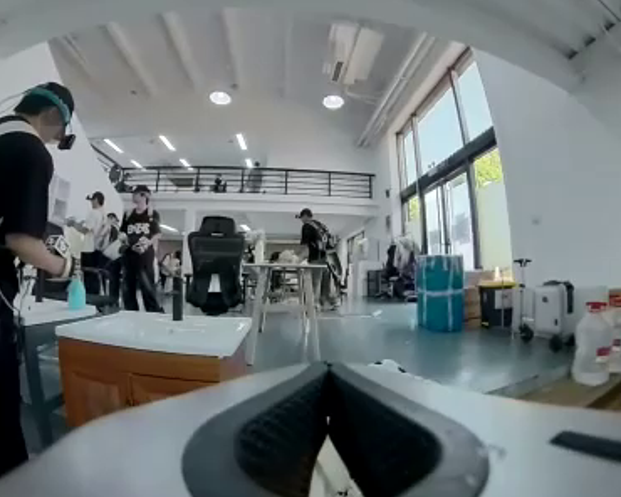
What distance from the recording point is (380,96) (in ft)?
18.55

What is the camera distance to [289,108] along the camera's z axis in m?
6.26

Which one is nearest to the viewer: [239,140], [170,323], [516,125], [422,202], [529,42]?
[170,323]

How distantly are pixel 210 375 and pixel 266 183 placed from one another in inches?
242.75

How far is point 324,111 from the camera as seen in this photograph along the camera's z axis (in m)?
6.34

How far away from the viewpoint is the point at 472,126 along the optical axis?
11.357 ft

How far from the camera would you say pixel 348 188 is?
260.57 inches

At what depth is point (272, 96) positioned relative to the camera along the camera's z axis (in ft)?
20.36

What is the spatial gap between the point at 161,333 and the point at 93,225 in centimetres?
352.1

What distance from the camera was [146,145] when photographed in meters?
6.23

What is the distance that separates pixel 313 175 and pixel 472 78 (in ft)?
14.06

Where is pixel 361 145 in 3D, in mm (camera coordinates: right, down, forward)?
(1396, -2856, 6551)

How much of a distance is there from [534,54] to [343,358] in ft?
10.07

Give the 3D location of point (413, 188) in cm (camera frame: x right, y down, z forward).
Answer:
(236.8, -136.9, 543.1)

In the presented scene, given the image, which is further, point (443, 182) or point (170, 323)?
point (443, 182)

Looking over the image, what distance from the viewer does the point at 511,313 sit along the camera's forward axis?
2.35 m

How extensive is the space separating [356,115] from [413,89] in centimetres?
212.0

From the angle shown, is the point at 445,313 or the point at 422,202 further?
the point at 422,202

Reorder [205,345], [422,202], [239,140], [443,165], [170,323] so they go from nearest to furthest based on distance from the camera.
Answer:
1. [205,345]
2. [170,323]
3. [443,165]
4. [422,202]
5. [239,140]

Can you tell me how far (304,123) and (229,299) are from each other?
5.67 metres

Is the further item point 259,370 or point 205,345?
point 259,370

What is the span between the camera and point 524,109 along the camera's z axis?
2127 mm

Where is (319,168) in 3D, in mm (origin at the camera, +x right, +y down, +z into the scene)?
(235, -2138, 6558)
